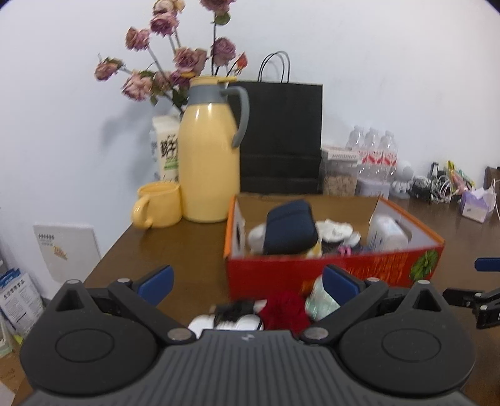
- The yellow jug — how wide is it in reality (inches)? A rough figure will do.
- 5 inches
